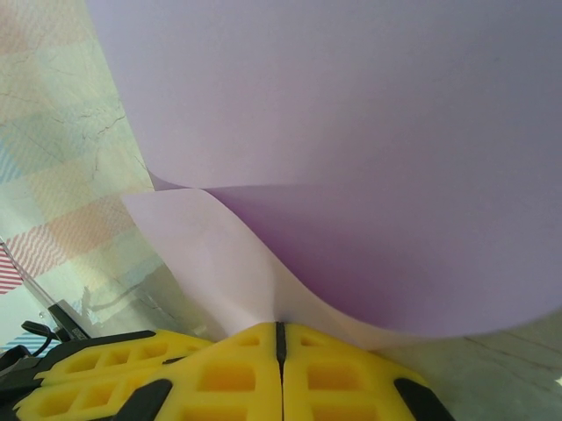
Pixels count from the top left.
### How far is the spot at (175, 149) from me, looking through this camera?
The camera is 3.5 inches from the spot at (175, 149).

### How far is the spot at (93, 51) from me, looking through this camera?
The camera is 3.6 inches from the spot at (93, 51).

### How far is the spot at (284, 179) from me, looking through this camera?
The camera is 2.7 inches from the spot at (284, 179).

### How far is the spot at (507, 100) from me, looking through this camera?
The camera is 1.5 inches from the spot at (507, 100).

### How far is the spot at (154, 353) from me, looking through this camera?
The camera is 5.1 inches from the spot at (154, 353).

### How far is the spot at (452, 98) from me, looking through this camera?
The camera is 1.7 inches from the spot at (452, 98).

